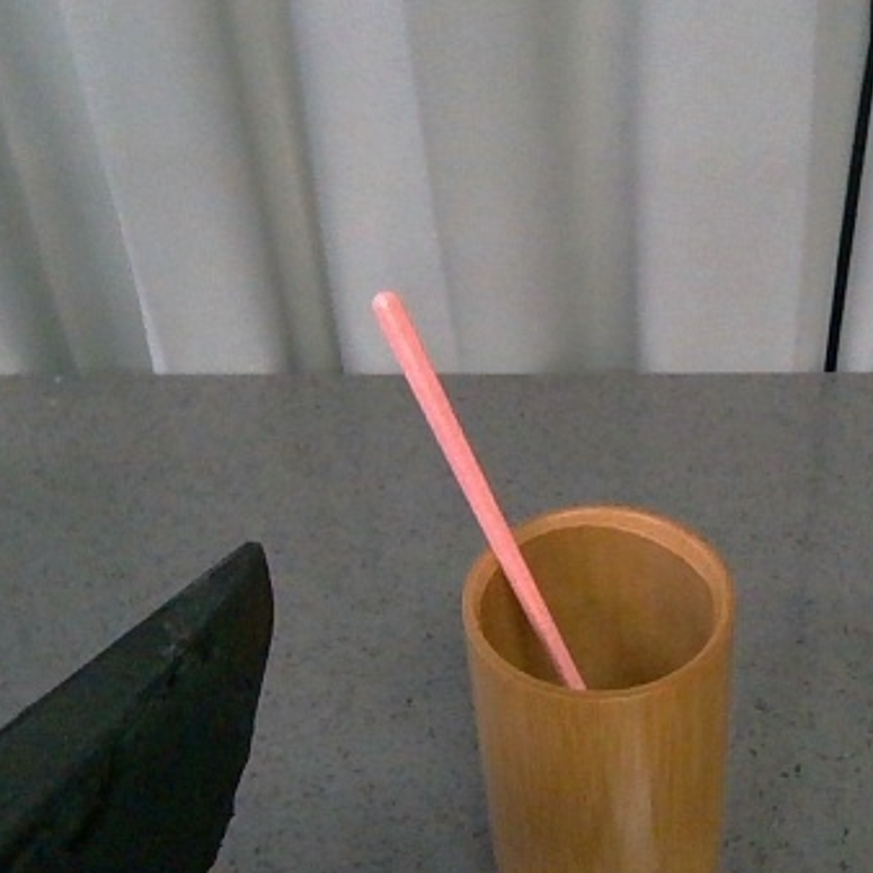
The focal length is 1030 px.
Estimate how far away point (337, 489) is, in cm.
57.1
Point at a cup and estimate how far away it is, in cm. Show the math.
Pixel: (603, 776)
Endpoints: (479, 728), (727, 728)
Apparent span = 727 - 479 = 248 px
True span ≈ 7.4 cm
Depth = focal length * true span / apparent span = 1030 * 7.4 / 248 = 30.7 cm
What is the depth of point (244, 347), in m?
0.68
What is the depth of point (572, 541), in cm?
34.2
